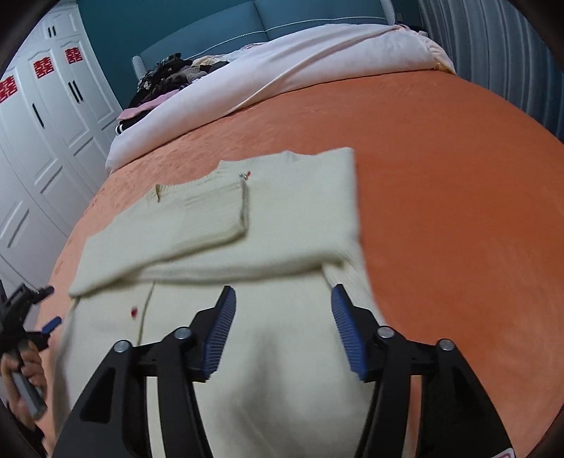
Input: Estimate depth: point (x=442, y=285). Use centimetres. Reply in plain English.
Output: The estimated depth of point (x=442, y=285) from the camera is 14.7 centimetres.
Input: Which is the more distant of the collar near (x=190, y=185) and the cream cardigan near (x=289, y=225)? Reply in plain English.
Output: Of the collar near (x=190, y=185) and the cream cardigan near (x=289, y=225), the one farther from the camera is the collar.
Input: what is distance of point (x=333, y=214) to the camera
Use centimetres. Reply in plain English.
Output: Point (x=333, y=214) sits 19.8 centimetres from the camera.
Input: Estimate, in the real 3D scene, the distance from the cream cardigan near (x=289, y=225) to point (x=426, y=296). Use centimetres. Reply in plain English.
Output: The estimated distance from point (x=426, y=296) to the cream cardigan near (x=289, y=225) is 14.1 centimetres.
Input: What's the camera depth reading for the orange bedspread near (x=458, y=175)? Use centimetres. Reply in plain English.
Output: The orange bedspread near (x=458, y=175) sits 21.4 centimetres from the camera.
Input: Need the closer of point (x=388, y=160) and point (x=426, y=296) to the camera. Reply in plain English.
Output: Between point (x=388, y=160) and point (x=426, y=296), the one closer to the camera is point (x=426, y=296).
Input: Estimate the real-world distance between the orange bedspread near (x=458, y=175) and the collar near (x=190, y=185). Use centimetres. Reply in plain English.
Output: Straight-line distance, the orange bedspread near (x=458, y=175) to the collar near (x=190, y=185): 42.4 centimetres.
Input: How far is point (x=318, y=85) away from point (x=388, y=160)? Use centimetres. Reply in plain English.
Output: The distance of point (x=318, y=85) from point (x=388, y=160) is about 56.1 centimetres.
